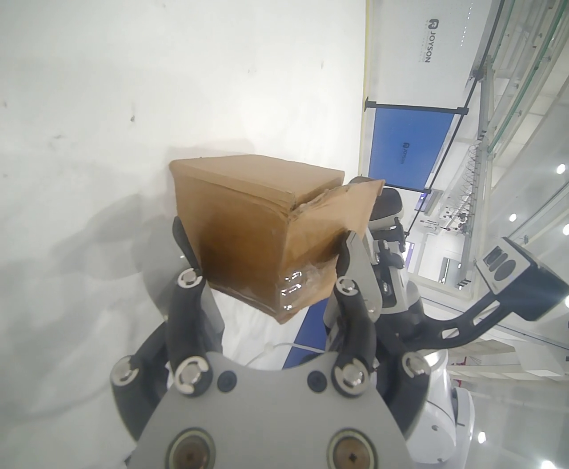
Guess how far the carton at pixel (249, 222) is from the lens. Measure in centimeters. No need to be exact. Answer in JSON. Answer: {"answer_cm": 10}
What is the distance between the camera and the spot at (359, 353) in centimeters? No need to be exact. Answer in JSON. Answer: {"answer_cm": 7}
Give me the depth of the spot at (67, 117). Measure in centimeters. No need to be exact. Answer in JSON. Answer: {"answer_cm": 8}
From the camera, how far is the spot at (387, 169) in centimeters? No need to be exact. Answer in JSON. Answer: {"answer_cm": 359}
what is distance of the spot at (252, 195) to the camera
Measure in centimeters. No need to be exact. Answer in JSON. Answer: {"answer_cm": 9}
Which is closer to the camera if you compare the spot at (223, 9) and the spot at (490, 119)? Answer in JSON. Answer: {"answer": "spot at (223, 9)"}
What's the depth of the spot at (330, 229) in this frame in centimeters? No need to be exact. Answer in JSON. Answer: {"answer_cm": 12}
